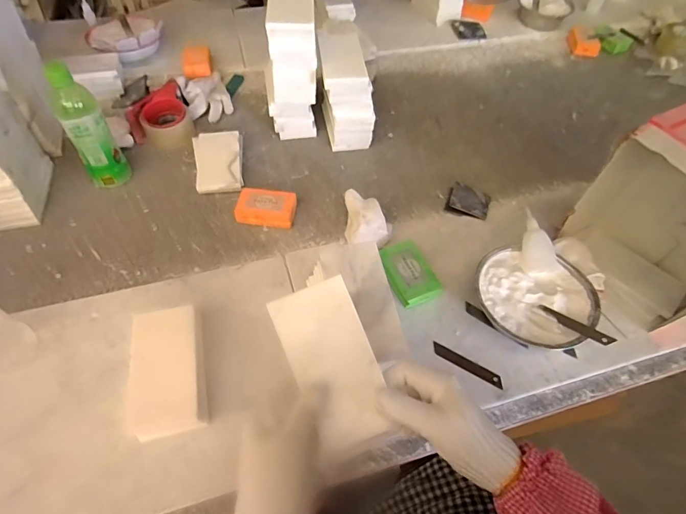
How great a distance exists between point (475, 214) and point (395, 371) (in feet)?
1.33

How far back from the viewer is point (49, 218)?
683mm

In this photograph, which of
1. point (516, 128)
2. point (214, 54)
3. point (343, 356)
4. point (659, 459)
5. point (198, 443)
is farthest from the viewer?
point (659, 459)

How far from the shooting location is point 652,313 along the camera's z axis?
604 mm

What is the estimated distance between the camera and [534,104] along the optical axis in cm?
92.8

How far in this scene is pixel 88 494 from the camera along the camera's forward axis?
17.45 inches

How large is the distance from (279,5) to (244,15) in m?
0.55

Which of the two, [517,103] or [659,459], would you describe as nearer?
[517,103]

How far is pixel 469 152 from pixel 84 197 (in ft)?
2.42

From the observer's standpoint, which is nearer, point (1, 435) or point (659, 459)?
point (1, 435)

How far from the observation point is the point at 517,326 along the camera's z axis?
53.2cm

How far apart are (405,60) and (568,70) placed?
425 millimetres

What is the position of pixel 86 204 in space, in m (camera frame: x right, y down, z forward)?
(-0.447, -0.092, 0.702)

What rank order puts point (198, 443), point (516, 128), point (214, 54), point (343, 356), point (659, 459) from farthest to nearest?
point (659, 459)
point (214, 54)
point (516, 128)
point (198, 443)
point (343, 356)

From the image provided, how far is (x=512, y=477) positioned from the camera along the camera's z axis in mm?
345

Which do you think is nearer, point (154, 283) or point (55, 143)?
point (154, 283)

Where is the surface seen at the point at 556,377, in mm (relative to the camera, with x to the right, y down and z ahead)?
(288, 162, 542)

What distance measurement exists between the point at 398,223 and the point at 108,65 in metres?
0.73

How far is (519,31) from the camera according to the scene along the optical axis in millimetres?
1183

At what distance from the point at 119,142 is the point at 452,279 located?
662 millimetres

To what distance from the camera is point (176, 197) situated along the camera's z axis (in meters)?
0.71

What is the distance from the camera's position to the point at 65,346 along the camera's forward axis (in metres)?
0.53

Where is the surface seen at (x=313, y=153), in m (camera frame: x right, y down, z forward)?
(-0.059, -0.209, 0.812)
